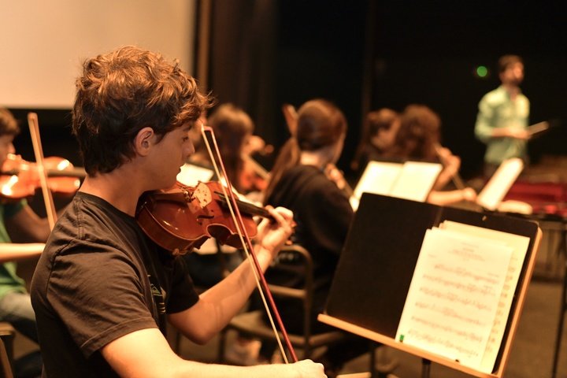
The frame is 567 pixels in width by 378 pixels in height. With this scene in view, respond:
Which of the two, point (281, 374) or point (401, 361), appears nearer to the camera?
point (281, 374)

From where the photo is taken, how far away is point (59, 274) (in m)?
1.02

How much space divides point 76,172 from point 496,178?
2288 millimetres

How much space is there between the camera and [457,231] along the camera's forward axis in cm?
158

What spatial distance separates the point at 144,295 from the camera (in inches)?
43.2

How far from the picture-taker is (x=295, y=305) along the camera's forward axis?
2266 millimetres

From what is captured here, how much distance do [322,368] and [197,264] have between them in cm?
174

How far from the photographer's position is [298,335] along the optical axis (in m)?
2.22

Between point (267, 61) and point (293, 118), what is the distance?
2.22 m

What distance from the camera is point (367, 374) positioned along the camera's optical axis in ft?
9.16

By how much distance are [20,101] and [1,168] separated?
55.6 inches

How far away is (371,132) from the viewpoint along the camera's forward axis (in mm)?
5195

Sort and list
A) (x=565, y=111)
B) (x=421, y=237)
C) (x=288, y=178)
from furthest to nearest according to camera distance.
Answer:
(x=565, y=111), (x=288, y=178), (x=421, y=237)

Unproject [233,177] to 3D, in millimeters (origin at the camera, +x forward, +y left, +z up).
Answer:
(3076, 250, 57)

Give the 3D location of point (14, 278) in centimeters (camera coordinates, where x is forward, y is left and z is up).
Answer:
(208, 91, -30)

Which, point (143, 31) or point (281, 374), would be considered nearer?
point (281, 374)

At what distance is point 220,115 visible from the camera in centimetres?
324

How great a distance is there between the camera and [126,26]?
4.17 meters

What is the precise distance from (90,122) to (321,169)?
146cm

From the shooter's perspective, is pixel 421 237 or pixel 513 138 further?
pixel 513 138

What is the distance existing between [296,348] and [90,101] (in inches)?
53.9

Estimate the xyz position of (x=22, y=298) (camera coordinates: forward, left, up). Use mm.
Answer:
(1995, 847, -356)

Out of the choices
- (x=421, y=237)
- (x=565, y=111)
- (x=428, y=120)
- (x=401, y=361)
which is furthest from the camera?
(x=565, y=111)
